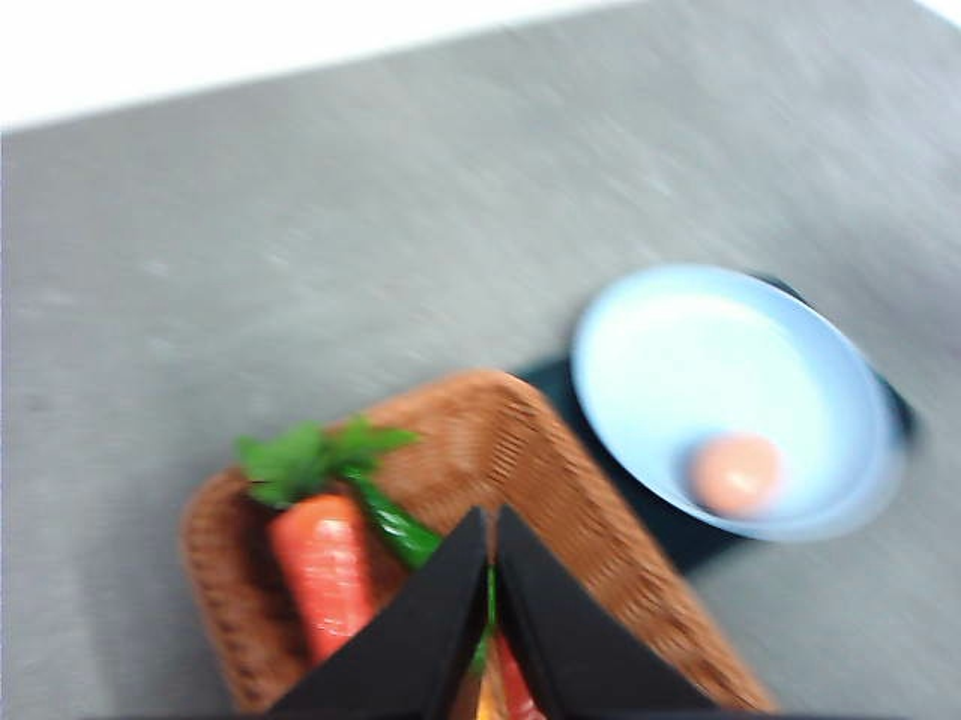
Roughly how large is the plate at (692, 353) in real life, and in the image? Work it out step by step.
True span ≈ 23.8 cm
Edge pixels: (591, 306), (887, 503)
Span in pixels = √((887 − 591)² + (503 − 306)²) = 356 px
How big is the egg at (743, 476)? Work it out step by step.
True span ≈ 5.2 cm
Edge pixels: (691, 476), (781, 476)
Span in pixels = 781 − 691 = 90 px
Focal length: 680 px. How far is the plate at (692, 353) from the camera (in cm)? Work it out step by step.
Distance = focal length × true span / span in pixels = 680 × 23.8 / 356 = 45.5 cm
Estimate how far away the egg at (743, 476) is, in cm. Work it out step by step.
Distance = focal length × true span / span in pixels = 680 × 5.2 / 90 = 39.3 cm
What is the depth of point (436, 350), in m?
0.489
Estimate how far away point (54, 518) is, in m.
0.386
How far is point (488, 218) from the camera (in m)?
0.583
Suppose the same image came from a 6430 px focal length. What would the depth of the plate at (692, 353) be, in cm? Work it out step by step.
Distance = focal length × true span / span in pixels = 6430 × 23.8 / 356 = 429.9 cm
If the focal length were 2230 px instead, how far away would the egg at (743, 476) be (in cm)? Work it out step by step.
Distance = focal length × true span / span in pixels = 2230 × 5.2 / 90 = 128.8 cm
